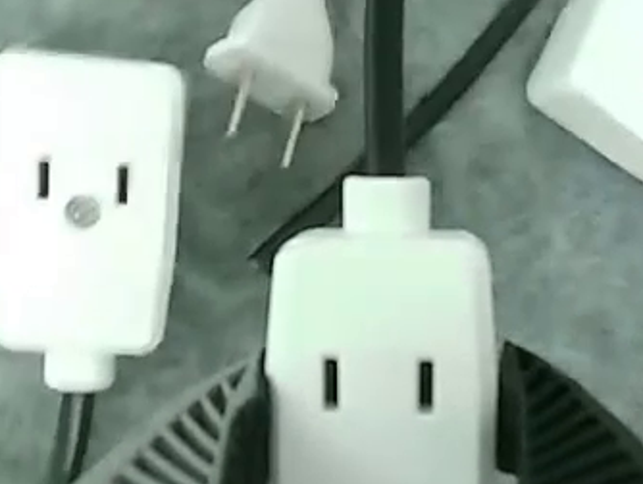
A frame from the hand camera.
What depth does the camera see point (312, 332) at in cm? Number only.
11.3

Please identify which of point (489, 78) and point (424, 243) is nearest the camera.
point (424, 243)

Quick one: the white outlet block at (382, 427) or point (289, 145), which is farther out from the camera?
point (289, 145)

Quick one: depth of point (216, 479) in cm? Number only.
9.7

What is the distance between the camera and point (347, 261) in cm? Number only.
11.2

Quick check: how far is point (347, 261) from the white outlet block at (382, 427) in cm? Number only.
2.2

